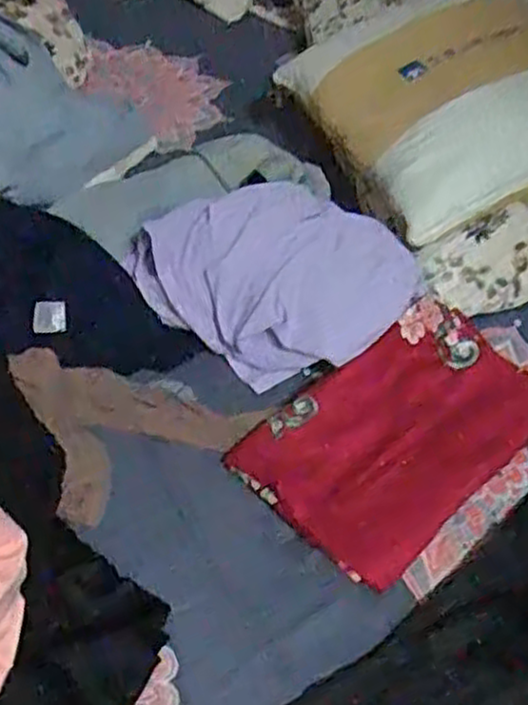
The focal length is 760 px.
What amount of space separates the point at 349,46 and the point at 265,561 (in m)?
0.638

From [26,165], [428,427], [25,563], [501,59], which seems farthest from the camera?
[26,165]

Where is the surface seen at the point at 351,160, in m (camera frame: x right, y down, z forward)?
(0.099, -0.218, 0.864)

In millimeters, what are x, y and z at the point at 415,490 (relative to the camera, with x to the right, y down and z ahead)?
(136, 125, 686)

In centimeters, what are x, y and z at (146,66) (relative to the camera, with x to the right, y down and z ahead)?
(-18.6, -45.2, 120.2)

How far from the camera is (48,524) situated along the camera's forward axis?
651 mm

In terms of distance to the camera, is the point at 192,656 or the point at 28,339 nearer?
the point at 192,656

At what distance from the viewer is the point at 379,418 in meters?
0.730

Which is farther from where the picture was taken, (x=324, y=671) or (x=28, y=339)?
(x=28, y=339)

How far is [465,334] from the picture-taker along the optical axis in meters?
0.773

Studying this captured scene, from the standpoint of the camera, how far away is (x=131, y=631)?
60.3 centimetres

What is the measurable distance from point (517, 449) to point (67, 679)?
1.439 feet

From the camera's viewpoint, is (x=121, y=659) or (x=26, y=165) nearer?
(x=121, y=659)

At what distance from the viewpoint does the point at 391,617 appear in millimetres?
610

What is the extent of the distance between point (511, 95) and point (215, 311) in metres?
0.380

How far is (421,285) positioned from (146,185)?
0.354 metres

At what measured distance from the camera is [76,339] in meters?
0.776

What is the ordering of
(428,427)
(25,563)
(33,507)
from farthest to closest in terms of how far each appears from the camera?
(428,427), (33,507), (25,563)

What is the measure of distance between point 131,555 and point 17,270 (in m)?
0.314

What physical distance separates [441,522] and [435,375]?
0.512 feet

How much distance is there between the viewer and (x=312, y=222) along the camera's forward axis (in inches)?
31.46

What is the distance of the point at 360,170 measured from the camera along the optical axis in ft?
2.819

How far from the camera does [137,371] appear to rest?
0.777m
